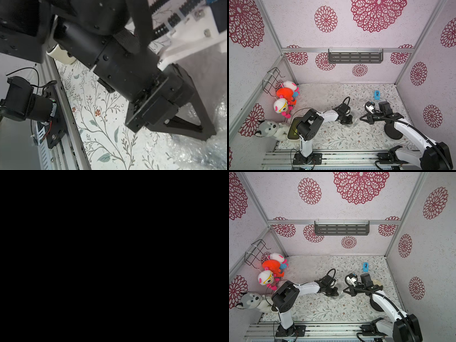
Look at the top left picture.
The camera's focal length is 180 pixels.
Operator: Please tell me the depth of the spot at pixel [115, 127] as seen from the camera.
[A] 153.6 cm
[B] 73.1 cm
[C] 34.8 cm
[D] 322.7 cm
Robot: C
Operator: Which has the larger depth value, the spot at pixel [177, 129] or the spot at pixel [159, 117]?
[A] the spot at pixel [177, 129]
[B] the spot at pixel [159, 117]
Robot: A
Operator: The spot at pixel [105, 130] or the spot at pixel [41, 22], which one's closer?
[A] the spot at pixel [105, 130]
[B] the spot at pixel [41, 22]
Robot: B
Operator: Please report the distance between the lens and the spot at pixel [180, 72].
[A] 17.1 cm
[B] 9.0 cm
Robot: A
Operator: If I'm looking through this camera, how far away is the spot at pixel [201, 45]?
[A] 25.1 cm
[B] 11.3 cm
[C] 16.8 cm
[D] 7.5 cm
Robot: C
